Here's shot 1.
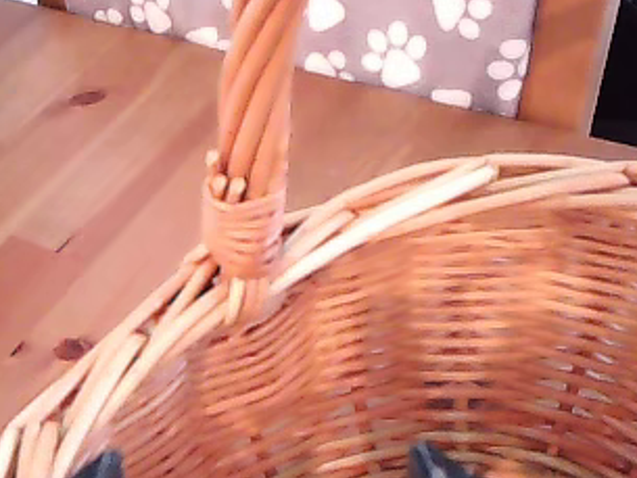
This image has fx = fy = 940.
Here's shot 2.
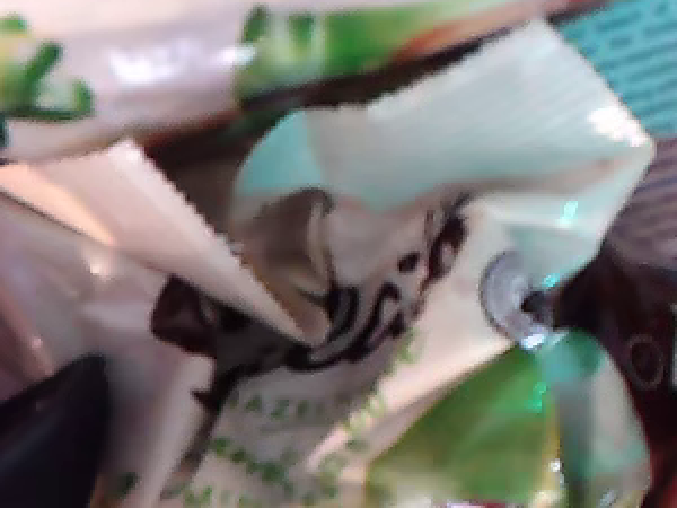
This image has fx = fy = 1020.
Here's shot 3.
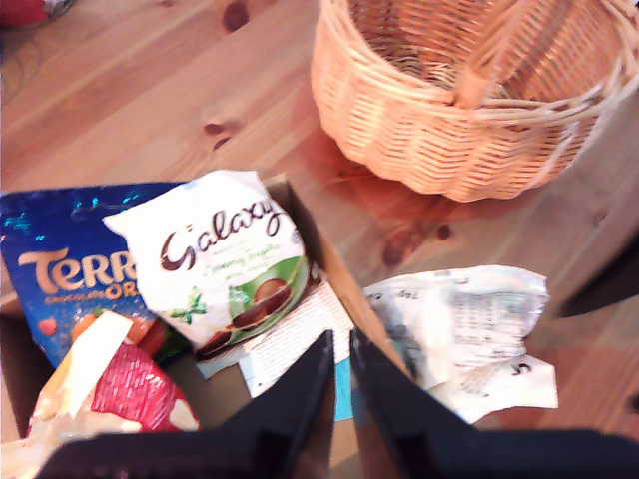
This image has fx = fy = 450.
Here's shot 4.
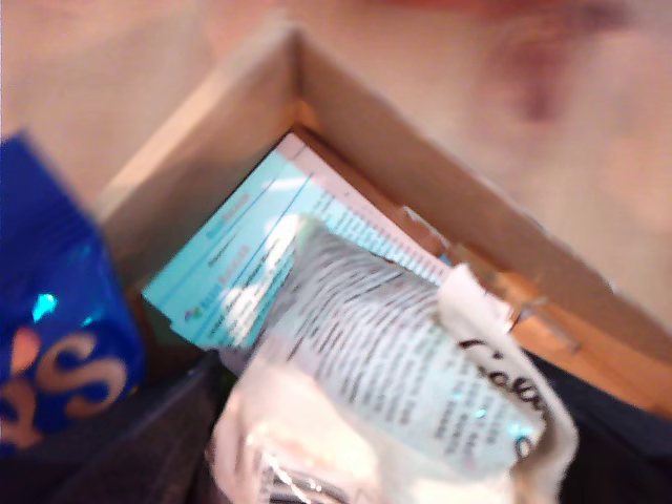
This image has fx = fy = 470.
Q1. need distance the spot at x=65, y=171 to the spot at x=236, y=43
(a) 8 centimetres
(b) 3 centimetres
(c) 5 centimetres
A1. (a)

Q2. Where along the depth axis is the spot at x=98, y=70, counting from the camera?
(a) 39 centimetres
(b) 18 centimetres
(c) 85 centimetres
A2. (b)

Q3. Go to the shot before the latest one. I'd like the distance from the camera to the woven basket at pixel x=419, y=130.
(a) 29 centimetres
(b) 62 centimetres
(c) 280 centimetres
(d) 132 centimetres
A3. (a)

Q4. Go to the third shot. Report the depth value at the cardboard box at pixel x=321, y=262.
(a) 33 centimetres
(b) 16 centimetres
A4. (a)

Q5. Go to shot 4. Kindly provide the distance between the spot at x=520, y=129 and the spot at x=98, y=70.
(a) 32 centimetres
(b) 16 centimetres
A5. (b)

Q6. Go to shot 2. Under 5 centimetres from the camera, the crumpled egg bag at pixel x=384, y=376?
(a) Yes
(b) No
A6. (b)

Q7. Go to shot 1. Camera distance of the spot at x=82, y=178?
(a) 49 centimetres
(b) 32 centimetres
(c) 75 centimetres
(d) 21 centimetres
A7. (a)

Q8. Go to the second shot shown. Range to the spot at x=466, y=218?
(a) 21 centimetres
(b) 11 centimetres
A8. (b)

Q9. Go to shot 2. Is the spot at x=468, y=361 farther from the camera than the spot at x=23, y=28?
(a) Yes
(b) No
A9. (a)

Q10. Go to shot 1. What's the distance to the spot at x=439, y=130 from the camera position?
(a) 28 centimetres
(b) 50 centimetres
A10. (b)

